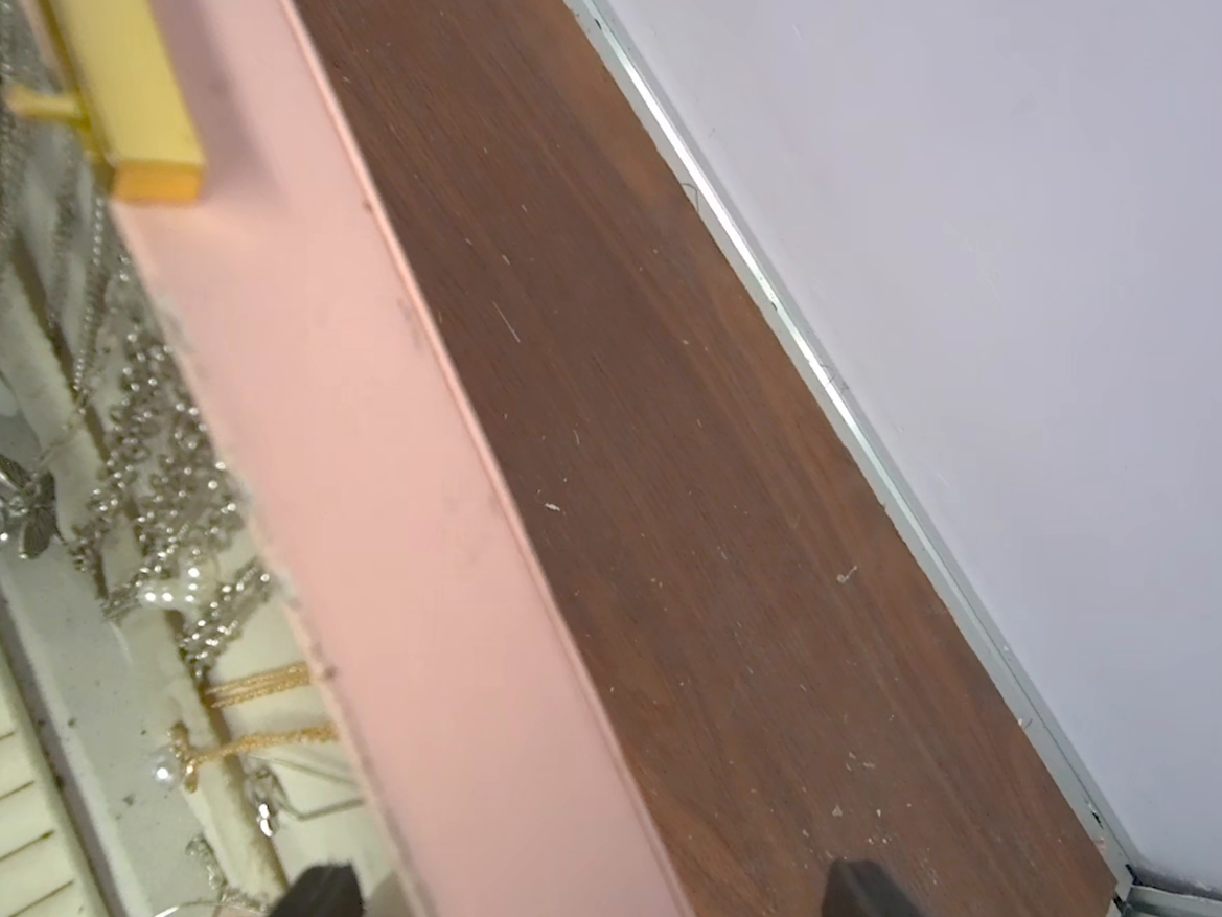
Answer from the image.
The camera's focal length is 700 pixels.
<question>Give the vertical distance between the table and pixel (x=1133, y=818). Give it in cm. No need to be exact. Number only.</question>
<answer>5</answer>
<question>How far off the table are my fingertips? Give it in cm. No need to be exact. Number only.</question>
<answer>22</answer>
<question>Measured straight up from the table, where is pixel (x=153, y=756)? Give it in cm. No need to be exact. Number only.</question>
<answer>7</answer>
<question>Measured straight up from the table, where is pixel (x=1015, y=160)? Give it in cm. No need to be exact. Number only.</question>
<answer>16</answer>
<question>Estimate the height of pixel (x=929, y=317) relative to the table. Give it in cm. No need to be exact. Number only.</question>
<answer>9</answer>
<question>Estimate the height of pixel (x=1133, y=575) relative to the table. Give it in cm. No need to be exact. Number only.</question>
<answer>12</answer>
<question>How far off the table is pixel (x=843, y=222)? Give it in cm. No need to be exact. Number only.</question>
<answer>7</answer>
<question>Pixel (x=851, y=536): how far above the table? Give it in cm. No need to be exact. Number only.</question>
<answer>0</answer>
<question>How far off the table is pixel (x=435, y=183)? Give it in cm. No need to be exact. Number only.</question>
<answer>0</answer>
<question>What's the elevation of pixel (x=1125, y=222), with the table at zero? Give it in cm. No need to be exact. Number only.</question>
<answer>19</answer>
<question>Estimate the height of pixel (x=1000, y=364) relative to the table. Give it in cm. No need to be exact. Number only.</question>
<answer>11</answer>
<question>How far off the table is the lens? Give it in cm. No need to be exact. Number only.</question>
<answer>31</answer>
